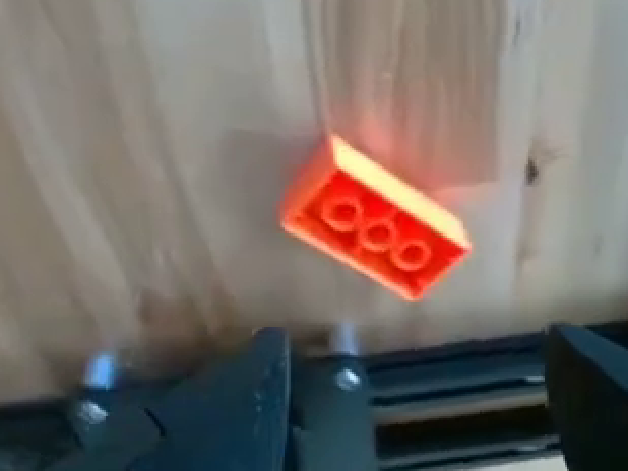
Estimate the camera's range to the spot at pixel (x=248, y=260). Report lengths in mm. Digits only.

266

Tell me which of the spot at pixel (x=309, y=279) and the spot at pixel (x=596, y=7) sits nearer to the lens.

spot at pixel (x=596, y=7)

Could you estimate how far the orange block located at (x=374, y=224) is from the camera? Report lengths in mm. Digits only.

235

